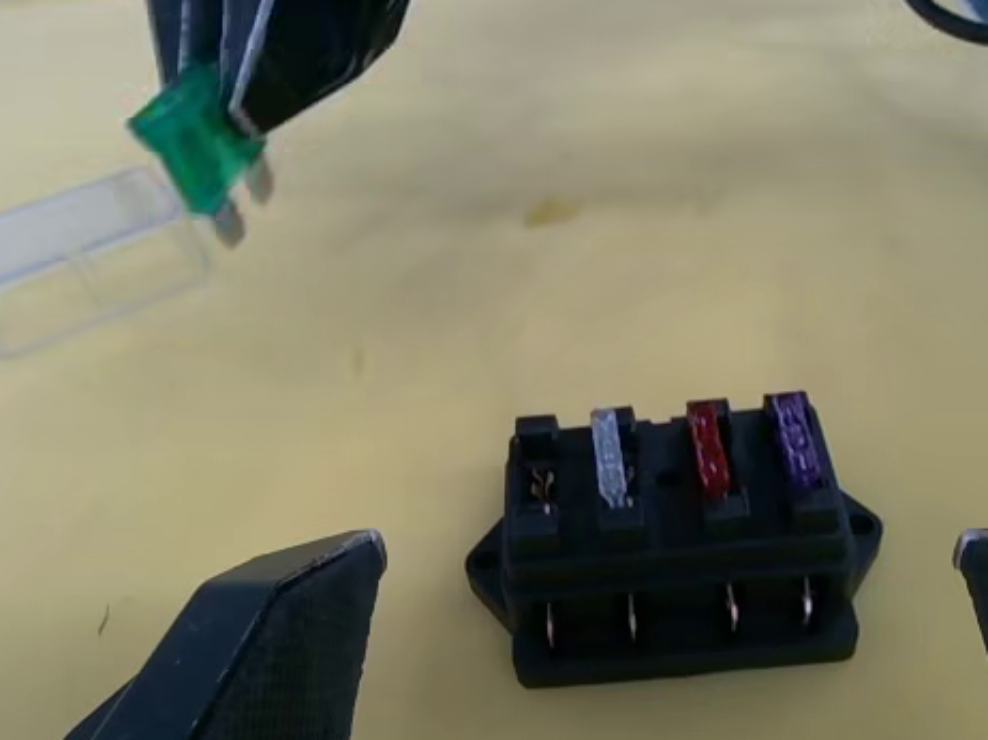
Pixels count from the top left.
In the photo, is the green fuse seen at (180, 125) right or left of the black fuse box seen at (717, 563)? Left.
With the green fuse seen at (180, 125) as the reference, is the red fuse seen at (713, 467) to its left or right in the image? Right.
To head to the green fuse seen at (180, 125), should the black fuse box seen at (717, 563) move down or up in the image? Up.
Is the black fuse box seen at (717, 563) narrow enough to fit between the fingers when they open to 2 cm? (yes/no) No.
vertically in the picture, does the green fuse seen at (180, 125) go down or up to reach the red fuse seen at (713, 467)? Down.
